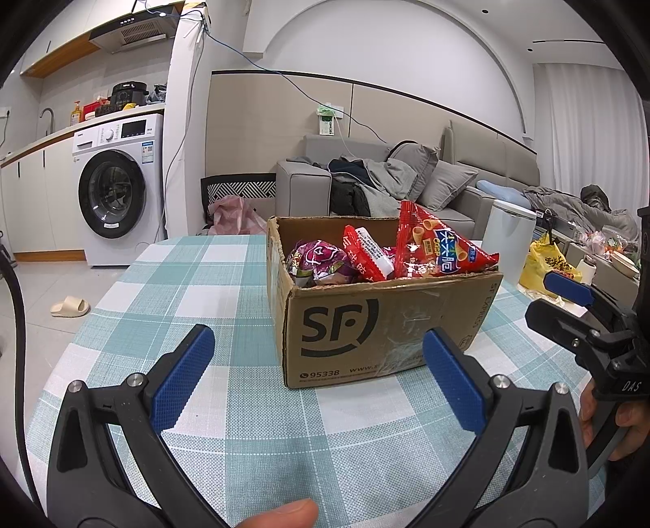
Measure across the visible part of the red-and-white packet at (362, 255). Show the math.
Physical size ≈ 2.8 cm
Edges: (352, 264), (377, 243)
Size in pixels = √((377 − 352)² + (264 − 243)²) = 33 px
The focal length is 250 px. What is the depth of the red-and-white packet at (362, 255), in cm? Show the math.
Depth = focal length × physical size ÷ size in pixels = 250 × 2.8 ÷ 33 = 21.2 cm
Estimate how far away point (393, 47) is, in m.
1.540
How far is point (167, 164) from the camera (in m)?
1.067
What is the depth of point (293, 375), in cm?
18.3
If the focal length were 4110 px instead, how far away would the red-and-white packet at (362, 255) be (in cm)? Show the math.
Depth = focal length × physical size ÷ size in pixels = 4110 × 2.8 ÷ 33 = 348.7 cm
